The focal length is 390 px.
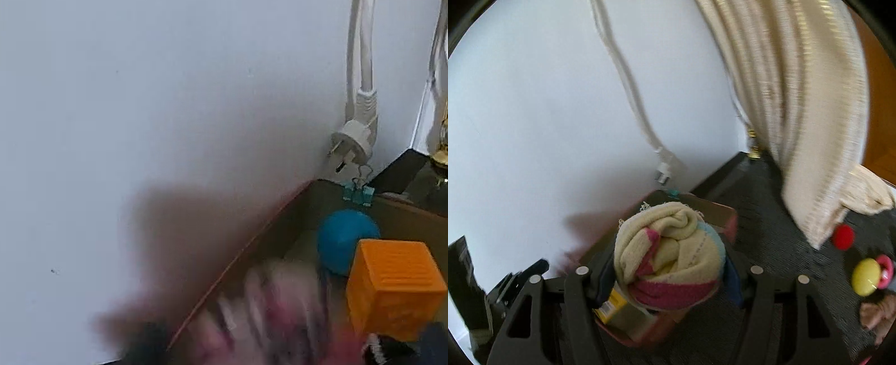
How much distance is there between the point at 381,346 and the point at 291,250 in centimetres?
13.4

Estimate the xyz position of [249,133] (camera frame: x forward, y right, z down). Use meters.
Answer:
(0.238, 0.015, -0.031)

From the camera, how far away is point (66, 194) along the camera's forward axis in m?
0.156

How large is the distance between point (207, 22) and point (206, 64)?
0.022 metres

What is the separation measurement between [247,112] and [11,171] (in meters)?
0.141

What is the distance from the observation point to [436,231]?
29.3cm

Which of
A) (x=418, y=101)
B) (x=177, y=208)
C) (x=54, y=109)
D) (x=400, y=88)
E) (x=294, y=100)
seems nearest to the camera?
(x=54, y=109)

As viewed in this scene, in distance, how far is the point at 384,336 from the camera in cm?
20.1

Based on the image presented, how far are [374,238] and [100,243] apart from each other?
20.4 cm

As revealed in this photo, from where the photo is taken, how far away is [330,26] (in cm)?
26.1

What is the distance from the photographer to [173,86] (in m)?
0.181

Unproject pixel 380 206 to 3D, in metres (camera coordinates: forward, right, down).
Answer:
(0.316, 0.136, 0.020)

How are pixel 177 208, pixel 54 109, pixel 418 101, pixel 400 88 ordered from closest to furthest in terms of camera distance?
pixel 54 109 → pixel 177 208 → pixel 400 88 → pixel 418 101

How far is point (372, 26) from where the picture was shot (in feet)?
1.023

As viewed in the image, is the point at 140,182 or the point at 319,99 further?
the point at 319,99

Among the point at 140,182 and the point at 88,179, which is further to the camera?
the point at 140,182

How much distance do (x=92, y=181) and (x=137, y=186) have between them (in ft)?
0.088

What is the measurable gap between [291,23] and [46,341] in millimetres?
228

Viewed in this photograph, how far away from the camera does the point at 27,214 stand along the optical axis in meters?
0.144

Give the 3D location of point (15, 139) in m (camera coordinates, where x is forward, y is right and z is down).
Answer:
(0.130, -0.080, -0.018)

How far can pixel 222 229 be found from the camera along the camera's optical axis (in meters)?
0.253

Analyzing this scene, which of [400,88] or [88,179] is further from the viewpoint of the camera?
[400,88]

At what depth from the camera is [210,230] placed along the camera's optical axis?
24.2cm
